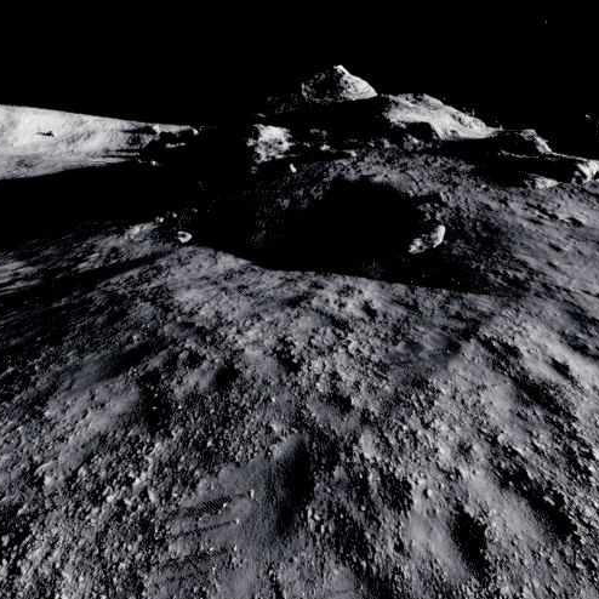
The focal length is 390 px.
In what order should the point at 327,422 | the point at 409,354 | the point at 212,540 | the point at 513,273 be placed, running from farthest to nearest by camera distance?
the point at 513,273 > the point at 409,354 > the point at 327,422 > the point at 212,540

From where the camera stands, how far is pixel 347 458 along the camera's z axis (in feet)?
15.5

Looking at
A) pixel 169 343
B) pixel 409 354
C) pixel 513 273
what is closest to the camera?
pixel 409 354

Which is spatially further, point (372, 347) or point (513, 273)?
point (513, 273)

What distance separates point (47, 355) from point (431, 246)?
11.6 metres

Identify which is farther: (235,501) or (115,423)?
(115,423)

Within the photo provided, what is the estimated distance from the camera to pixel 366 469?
4572mm

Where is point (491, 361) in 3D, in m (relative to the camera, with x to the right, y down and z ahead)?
(3.44, 1.11, 6.59)

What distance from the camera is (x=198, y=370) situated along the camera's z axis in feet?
22.1

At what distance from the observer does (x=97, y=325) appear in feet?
29.1

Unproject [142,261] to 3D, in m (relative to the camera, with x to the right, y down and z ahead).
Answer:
(-5.94, -1.45, 15.56)

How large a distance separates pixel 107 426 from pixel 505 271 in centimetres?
1056

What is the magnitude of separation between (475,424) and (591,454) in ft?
4.87

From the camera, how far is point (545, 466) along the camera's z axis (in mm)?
4589

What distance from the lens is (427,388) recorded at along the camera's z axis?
587 cm

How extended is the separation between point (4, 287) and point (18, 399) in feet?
31.7

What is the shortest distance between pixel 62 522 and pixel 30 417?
2057mm

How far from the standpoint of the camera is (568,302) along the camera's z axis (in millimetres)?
8822

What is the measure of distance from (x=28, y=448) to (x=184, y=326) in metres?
3.47

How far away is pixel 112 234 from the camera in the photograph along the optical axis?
19.3m

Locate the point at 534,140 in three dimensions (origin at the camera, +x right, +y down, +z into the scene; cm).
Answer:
(1750, -1183, 2756)

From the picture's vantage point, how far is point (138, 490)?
15.2 ft
